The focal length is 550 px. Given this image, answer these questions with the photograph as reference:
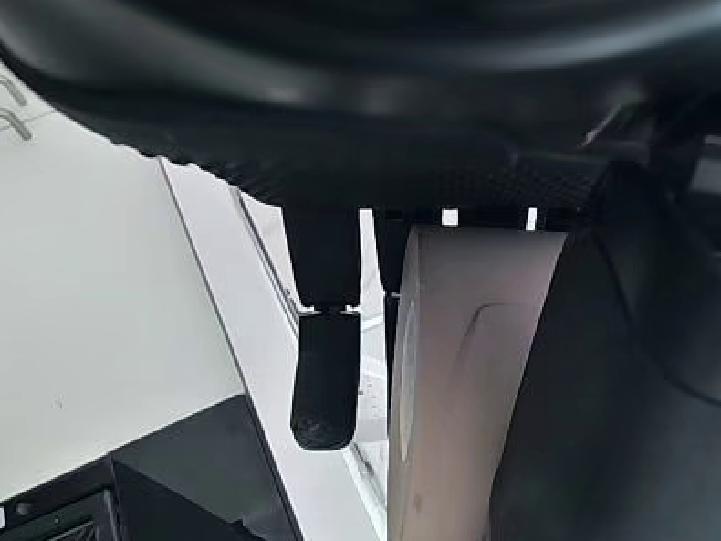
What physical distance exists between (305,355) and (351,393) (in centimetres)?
1.6

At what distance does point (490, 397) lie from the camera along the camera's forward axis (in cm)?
9.0

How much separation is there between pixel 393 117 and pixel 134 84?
0.087 ft

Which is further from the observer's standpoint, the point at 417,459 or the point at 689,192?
the point at 417,459

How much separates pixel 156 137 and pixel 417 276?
50 mm

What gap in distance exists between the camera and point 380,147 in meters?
0.063

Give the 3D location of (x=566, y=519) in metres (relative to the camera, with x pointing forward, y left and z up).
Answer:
(0.062, -0.025, -0.031)

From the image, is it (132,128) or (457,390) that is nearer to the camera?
(132,128)

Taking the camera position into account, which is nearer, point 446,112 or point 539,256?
point 446,112

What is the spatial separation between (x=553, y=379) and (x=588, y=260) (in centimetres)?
1.5

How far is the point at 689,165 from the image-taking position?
4.9 centimetres

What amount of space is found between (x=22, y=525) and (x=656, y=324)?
482 mm

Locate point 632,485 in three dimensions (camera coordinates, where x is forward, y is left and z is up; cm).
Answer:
(5.4, -2.9, -2.3)

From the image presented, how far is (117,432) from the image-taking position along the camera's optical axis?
441 millimetres

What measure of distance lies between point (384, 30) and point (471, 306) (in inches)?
2.16

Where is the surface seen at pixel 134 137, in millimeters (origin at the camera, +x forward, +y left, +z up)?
(70, 25, 15)

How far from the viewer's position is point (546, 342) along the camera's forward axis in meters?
0.066

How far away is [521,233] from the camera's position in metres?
0.104

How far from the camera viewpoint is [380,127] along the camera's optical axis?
5.9 cm

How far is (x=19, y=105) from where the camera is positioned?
701 millimetres

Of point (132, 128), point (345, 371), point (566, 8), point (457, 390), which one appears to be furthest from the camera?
point (345, 371)

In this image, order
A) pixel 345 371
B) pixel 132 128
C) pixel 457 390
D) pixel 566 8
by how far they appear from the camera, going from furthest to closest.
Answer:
1. pixel 345 371
2. pixel 457 390
3. pixel 132 128
4. pixel 566 8

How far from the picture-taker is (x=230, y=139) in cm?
6.6
